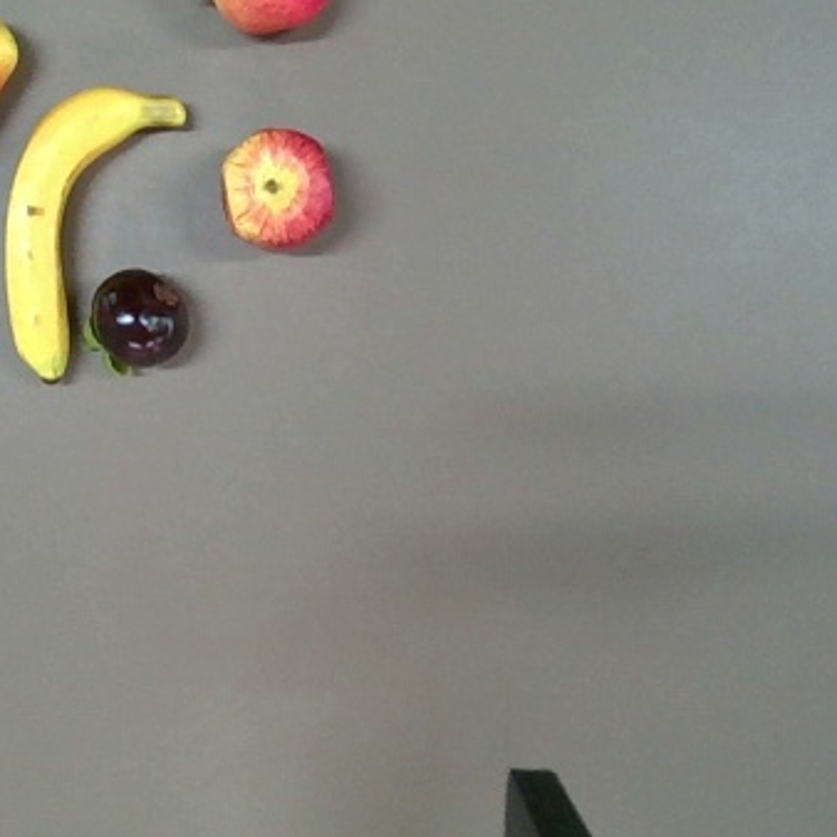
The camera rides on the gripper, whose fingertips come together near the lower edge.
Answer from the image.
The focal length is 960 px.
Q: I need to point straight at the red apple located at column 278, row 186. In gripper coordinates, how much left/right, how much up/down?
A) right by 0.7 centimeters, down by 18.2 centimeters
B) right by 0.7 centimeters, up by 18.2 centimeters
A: B
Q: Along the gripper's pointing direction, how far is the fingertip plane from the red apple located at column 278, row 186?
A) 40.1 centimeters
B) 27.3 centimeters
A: A
